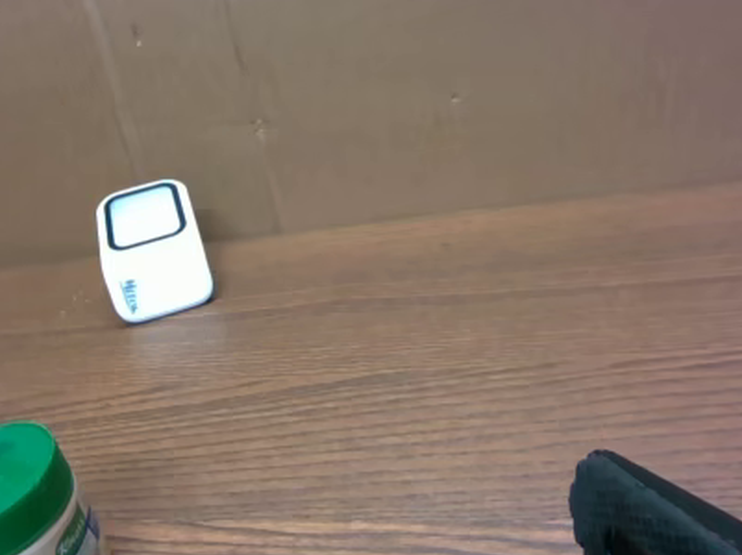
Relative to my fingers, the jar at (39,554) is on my left.
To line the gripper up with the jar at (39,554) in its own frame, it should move 4.2 in left and 5.9 in down.
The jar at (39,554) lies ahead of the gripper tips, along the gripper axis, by 4.2 in.
